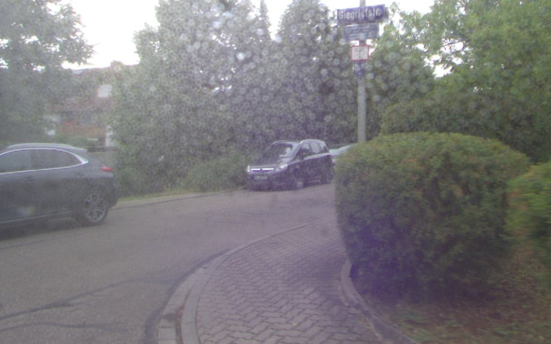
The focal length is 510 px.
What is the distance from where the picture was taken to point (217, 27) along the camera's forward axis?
21590 millimetres

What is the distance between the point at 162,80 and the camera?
64.8 feet

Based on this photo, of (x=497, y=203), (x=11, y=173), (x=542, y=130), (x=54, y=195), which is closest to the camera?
(x=497, y=203)

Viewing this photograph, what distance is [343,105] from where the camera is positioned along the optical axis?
2859 centimetres

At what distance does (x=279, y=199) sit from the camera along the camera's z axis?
13.7 meters

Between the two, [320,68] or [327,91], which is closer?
[320,68]

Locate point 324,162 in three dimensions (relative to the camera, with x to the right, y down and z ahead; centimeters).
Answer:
(180, -35, 1868)

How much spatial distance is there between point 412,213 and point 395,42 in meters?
5.03

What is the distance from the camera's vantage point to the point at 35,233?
8.62 m

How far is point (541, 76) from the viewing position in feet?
21.9

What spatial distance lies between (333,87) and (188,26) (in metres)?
10.9

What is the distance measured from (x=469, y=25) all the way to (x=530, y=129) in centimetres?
240

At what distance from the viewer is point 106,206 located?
9712 millimetres

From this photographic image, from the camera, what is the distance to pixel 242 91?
20557mm

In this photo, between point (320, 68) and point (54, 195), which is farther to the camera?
point (320, 68)

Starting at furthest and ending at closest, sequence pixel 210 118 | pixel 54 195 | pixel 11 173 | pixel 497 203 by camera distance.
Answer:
1. pixel 210 118
2. pixel 54 195
3. pixel 11 173
4. pixel 497 203

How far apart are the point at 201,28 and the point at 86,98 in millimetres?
7954

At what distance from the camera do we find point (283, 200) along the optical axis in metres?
13.7

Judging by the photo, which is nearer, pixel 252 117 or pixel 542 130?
pixel 542 130

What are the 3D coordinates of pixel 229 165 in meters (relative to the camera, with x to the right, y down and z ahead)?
(-1.63, -0.23, 18.10)

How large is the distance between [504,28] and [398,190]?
440cm

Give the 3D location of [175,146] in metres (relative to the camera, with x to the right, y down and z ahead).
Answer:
(-4.00, -0.98, 20.55)

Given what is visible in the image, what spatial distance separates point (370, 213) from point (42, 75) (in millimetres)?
11300
